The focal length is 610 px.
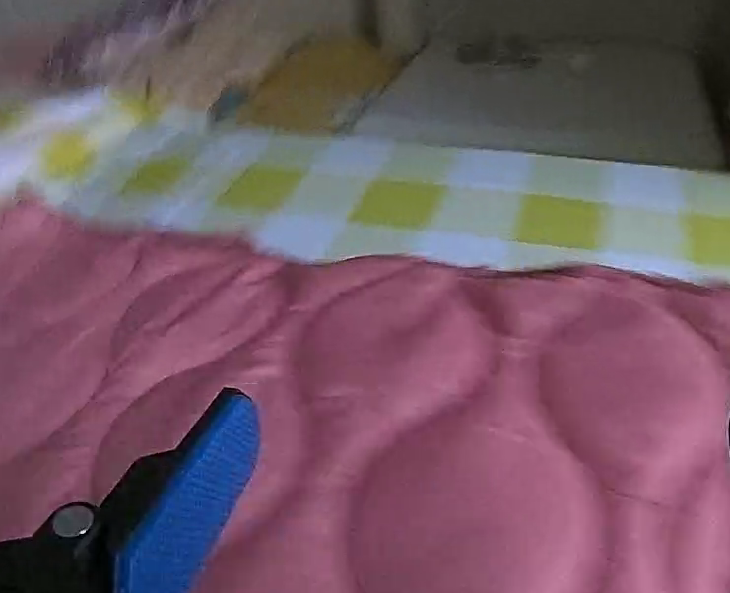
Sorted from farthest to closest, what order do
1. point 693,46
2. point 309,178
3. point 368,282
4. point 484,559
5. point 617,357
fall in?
1. point 693,46
2. point 309,178
3. point 368,282
4. point 617,357
5. point 484,559

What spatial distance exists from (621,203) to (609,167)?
0.05 m

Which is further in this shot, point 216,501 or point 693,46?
point 693,46

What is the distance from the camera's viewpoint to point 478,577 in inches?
7.10

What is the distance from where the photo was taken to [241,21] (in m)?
1.07

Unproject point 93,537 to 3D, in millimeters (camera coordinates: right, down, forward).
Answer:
(-39, 33, 74)

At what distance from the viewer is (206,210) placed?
45.8 cm

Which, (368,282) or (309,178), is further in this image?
(309,178)

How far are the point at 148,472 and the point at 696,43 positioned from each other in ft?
3.81

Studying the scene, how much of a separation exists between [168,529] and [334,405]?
0.504 ft

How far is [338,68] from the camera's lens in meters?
1.06

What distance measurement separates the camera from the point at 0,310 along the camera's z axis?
341 mm

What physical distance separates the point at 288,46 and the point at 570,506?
43.61 inches

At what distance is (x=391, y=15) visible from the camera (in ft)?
3.62

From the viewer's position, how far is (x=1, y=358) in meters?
0.31

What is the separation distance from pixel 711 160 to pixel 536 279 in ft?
1.96

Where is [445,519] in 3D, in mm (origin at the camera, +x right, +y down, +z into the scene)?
(24, 76, 196)

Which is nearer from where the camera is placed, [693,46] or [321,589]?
[321,589]

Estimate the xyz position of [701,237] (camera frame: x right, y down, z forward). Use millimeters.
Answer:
(222, -36, 360)

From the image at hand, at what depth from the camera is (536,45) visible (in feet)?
3.39

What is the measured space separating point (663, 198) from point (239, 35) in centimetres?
89.0

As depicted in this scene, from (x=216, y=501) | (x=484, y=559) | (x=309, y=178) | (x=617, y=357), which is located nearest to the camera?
(x=216, y=501)

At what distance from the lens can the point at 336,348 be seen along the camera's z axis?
25.4cm
